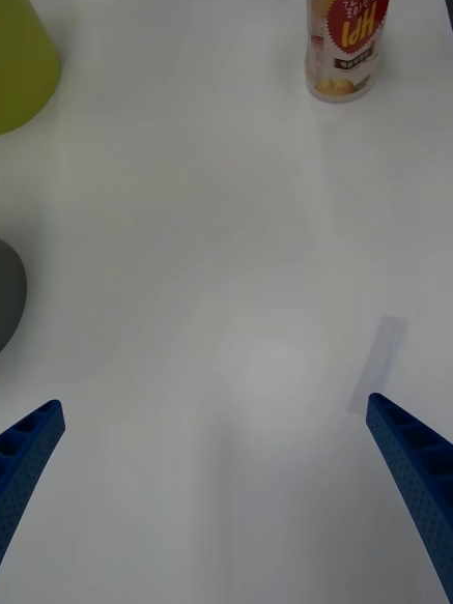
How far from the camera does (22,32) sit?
0.41m

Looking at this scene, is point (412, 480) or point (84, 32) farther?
point (84, 32)

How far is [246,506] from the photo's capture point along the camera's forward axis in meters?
0.31

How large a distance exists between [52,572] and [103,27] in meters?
0.59

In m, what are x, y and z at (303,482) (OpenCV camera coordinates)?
(0.057, 0.134, 0.306)

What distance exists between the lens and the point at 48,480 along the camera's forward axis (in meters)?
0.34

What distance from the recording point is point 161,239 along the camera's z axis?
0.39 metres

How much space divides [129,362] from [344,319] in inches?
7.49

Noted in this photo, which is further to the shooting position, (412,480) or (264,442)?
(264,442)

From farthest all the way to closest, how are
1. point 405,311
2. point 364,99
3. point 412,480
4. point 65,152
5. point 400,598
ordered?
point 65,152
point 364,99
point 405,311
point 400,598
point 412,480

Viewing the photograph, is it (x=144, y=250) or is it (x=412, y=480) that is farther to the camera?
(x=144, y=250)

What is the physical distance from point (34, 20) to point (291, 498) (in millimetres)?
535

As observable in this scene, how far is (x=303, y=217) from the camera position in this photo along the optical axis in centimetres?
37.0

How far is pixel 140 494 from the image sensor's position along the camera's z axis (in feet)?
1.07

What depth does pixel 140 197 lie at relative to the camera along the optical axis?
16.22 inches

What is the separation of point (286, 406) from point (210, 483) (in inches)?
3.29

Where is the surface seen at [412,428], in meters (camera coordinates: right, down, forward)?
(0.061, 0.042, 0.136)

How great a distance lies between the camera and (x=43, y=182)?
0.44 meters

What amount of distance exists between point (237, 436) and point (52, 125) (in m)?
0.40

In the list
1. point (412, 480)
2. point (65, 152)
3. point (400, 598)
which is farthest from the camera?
point (65, 152)

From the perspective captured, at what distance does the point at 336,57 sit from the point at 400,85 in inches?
3.29

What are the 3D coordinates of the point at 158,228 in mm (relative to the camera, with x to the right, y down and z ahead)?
(-67, -72, 397)

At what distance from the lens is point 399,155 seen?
1.207 feet
